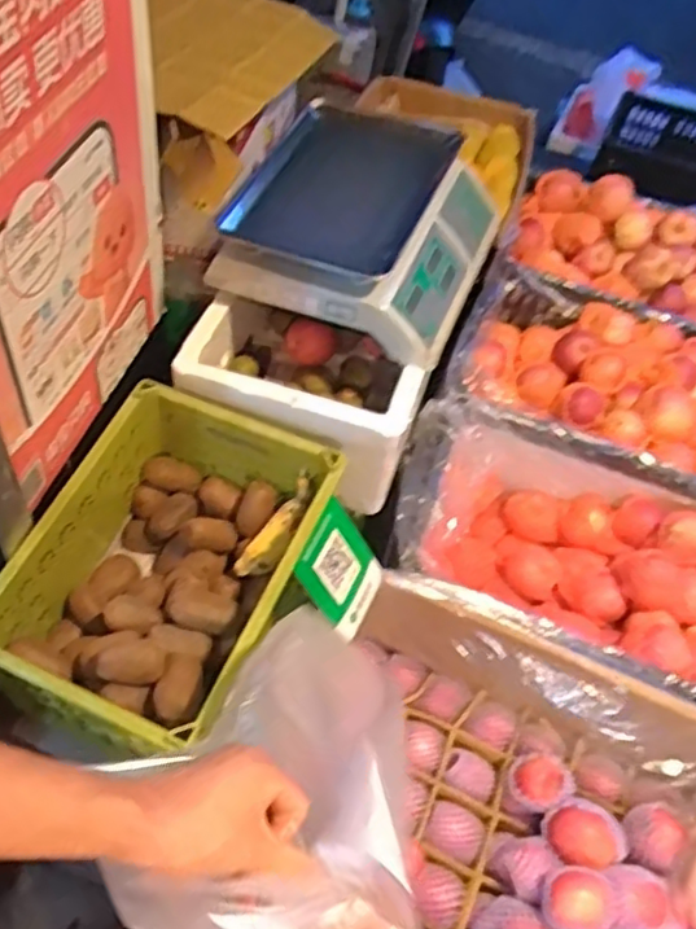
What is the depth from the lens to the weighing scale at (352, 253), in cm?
106.9
